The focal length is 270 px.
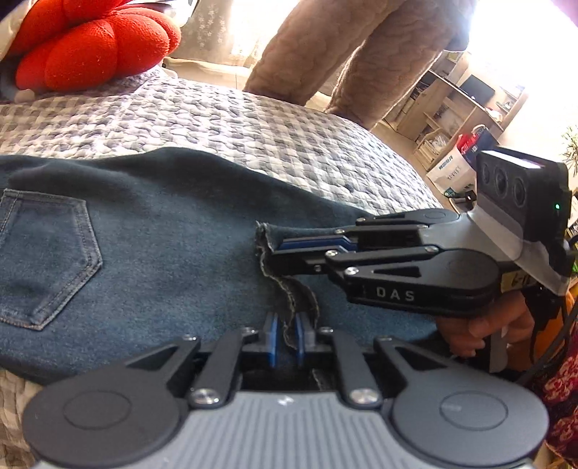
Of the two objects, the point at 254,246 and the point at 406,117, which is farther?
the point at 406,117

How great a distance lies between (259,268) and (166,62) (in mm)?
1939

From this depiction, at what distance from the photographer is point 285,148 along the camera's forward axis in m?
0.35

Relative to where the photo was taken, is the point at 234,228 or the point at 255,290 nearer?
the point at 255,290

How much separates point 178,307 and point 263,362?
8.8cm

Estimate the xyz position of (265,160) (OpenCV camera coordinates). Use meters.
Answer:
(-0.024, -0.117, 0.319)

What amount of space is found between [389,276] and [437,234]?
0.186 feet

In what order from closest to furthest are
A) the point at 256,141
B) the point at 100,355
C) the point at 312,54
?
the point at 100,355 < the point at 256,141 < the point at 312,54

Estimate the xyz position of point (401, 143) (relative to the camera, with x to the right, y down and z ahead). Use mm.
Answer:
(998, -952, 2012)

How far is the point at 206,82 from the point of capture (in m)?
1.36

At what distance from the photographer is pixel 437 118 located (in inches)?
78.46

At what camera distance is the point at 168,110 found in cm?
31.2

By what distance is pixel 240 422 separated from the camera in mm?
50

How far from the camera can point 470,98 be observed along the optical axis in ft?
4.63

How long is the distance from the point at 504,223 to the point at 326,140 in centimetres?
35.5

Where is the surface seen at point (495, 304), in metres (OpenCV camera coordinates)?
(0.128, 0.030, 0.124)

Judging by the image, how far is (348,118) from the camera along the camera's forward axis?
65.4cm

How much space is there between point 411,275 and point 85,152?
0.32m

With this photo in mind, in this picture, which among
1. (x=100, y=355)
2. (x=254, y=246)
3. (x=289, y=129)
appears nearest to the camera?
(x=100, y=355)

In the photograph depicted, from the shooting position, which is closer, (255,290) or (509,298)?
(509,298)

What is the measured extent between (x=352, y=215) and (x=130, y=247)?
217 mm

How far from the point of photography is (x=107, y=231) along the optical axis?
0.540 ft

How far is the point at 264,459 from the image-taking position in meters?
0.04
